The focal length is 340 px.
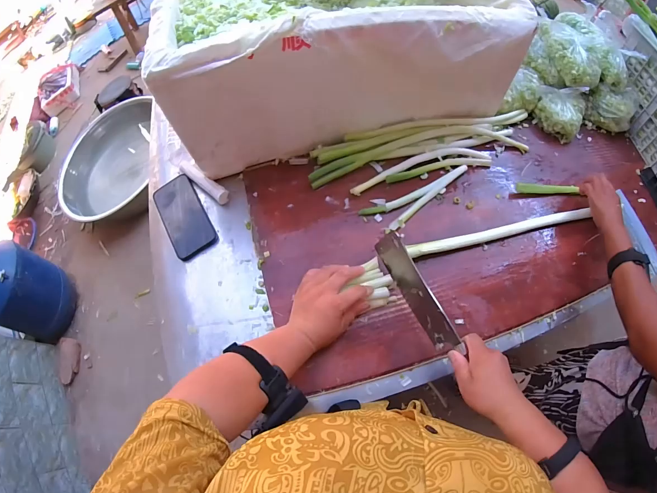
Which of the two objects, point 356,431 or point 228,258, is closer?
point 356,431

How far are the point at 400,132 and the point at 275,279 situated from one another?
0.330 m

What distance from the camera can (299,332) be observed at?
0.417m

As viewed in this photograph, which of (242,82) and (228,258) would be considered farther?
(228,258)

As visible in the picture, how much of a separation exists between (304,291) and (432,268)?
205 mm

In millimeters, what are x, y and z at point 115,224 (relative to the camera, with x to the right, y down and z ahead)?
(-1075, -127, 1475)

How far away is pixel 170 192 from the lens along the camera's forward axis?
582 millimetres

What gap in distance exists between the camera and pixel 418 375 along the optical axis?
464 millimetres

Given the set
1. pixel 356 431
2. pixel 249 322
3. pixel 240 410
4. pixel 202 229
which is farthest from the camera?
pixel 202 229

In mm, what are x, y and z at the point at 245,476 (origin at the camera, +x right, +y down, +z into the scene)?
(-55, 148, 179)

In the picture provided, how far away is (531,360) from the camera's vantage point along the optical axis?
1.152m

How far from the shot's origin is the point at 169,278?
0.520m

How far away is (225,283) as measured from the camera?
51.8 centimetres

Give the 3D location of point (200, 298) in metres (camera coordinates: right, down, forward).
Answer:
(-0.203, 0.080, 0.507)

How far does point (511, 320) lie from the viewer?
47.2cm

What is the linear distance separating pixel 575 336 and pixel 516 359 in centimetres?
29.4

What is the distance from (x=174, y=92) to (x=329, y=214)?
30.6 cm

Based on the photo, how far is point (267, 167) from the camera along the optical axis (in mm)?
592

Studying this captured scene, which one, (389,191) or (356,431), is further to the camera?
(389,191)

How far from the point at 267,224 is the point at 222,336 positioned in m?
0.193

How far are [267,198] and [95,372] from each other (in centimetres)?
127.7

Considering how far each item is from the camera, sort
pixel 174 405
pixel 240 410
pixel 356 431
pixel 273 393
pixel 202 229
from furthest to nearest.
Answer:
1. pixel 202 229
2. pixel 273 393
3. pixel 240 410
4. pixel 174 405
5. pixel 356 431

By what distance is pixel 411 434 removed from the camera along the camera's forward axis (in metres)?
0.225
